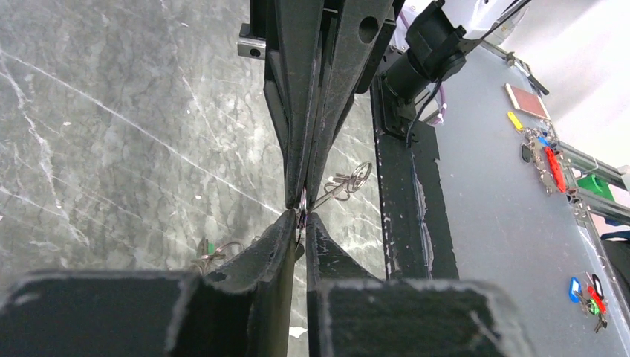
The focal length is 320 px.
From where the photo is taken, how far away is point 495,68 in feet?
2.560

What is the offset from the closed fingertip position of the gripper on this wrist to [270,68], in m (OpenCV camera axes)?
(-0.018, -0.078, 0.024)

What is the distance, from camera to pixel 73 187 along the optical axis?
26.8cm

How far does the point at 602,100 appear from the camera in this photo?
1.292 meters

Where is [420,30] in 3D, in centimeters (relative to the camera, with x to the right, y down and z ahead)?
(14.6, -20.4, 43.5)

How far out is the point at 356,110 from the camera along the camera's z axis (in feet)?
1.563

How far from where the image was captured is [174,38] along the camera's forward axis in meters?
0.378

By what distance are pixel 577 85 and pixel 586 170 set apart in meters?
0.697

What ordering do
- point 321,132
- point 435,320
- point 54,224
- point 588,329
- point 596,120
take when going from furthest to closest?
point 596,120 > point 588,329 > point 54,224 > point 321,132 > point 435,320

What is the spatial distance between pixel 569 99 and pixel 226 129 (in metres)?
1.499

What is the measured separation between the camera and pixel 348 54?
0.418 feet

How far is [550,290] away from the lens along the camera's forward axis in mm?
513

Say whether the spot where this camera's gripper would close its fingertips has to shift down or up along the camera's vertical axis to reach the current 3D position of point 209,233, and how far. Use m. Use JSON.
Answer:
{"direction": "down", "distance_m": 0.033}

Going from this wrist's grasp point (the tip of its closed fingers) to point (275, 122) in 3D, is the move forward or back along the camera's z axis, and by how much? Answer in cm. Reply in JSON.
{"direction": "forward", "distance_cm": 2.2}

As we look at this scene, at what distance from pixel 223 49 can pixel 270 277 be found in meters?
0.394

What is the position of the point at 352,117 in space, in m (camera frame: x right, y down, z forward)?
(0.055, -0.090, 0.465)

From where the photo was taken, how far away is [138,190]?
291mm

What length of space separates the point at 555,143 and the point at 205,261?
81.5 centimetres

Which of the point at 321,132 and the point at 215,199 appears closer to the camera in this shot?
the point at 321,132

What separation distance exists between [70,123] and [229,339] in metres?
0.325

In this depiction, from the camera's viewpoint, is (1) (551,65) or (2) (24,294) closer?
(2) (24,294)

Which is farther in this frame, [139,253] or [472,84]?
[472,84]

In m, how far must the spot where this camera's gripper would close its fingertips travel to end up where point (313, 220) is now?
0.021

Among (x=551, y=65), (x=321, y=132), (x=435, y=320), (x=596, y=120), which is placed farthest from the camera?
(x=596, y=120)

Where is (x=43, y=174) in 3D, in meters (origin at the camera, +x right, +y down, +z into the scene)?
(-0.224, -0.005, 0.262)

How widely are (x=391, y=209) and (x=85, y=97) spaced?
36.2 cm

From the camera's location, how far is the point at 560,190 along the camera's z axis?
0.671 m
